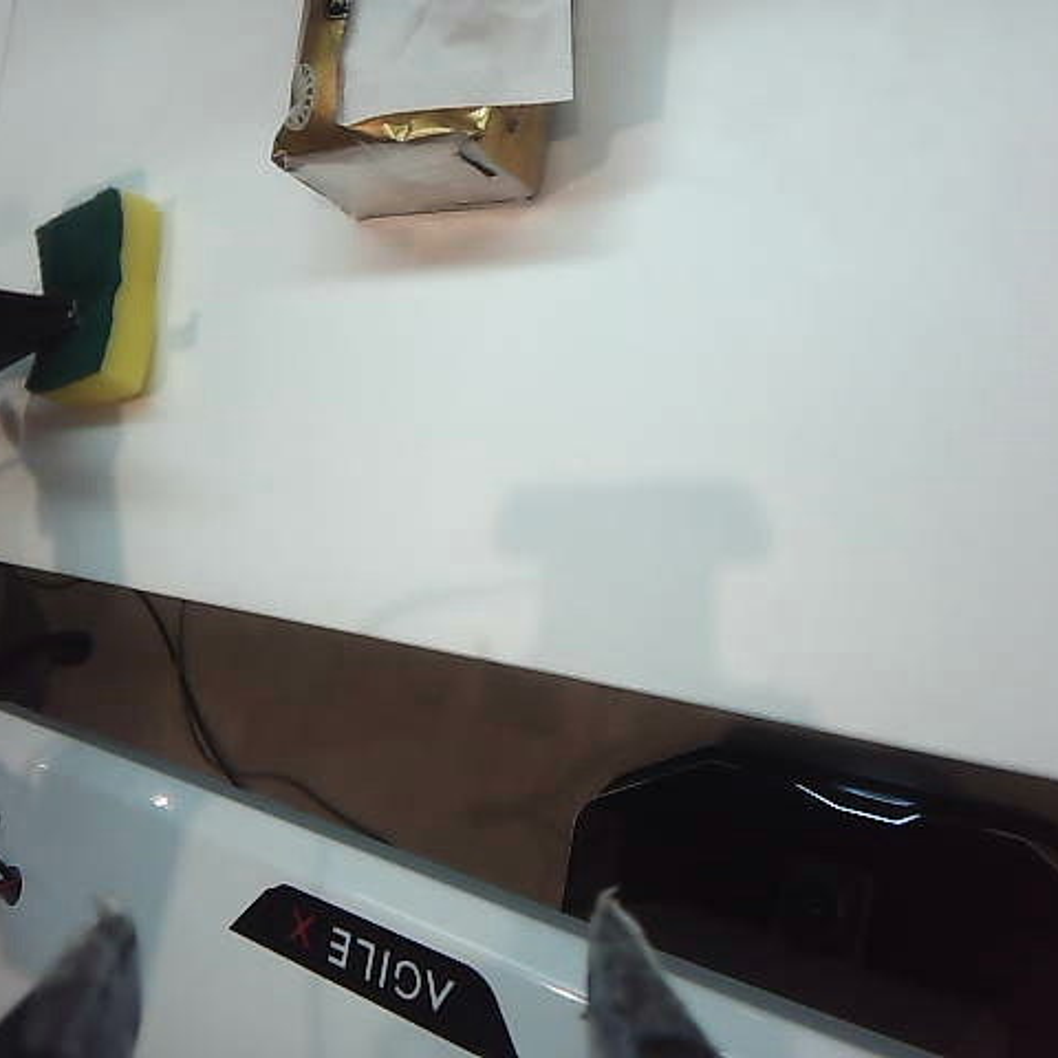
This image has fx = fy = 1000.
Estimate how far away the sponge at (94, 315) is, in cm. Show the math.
Real span: about 11.0 cm
Opposite edges: (88, 405), (103, 192)
Span in pixels = sqrt((103 - 88)^2 + (405 - 192)^2) = 214 px
Distance from the camera = focal length * real span / span in pixels = 1000 * 11.0 / 214 = 51.4 cm
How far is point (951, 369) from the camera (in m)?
0.288
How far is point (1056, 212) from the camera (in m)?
0.277
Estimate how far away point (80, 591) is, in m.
1.953
